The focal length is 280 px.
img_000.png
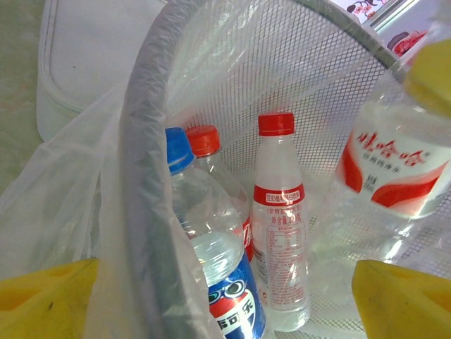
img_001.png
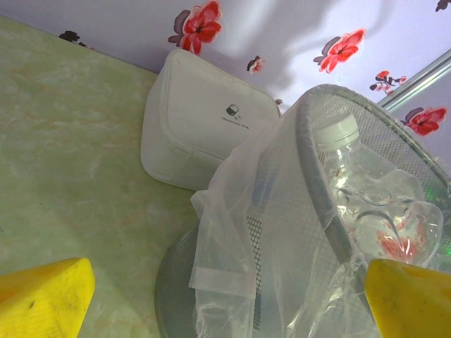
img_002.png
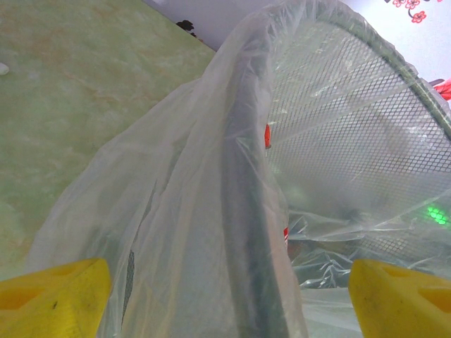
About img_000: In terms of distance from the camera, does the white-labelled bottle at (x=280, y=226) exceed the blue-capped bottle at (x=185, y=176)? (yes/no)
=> Yes.
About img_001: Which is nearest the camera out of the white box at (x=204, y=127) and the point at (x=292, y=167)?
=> point at (x=292, y=167)
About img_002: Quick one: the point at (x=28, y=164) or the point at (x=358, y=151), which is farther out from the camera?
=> point at (x=28, y=164)
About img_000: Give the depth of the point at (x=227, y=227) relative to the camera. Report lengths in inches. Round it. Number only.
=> 7
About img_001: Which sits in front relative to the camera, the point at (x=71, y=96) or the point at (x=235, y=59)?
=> point at (x=71, y=96)
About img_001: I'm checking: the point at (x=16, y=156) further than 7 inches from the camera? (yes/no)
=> Yes.
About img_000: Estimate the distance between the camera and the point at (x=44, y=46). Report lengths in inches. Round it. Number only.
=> 10
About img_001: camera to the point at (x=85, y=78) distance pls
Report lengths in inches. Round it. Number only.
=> 18
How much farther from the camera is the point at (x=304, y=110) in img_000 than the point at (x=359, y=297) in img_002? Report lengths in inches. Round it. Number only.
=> 6
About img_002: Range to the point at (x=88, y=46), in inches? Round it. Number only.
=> 15
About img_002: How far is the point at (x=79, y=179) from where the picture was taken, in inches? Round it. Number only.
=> 12
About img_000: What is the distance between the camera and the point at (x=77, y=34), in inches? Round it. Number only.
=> 11
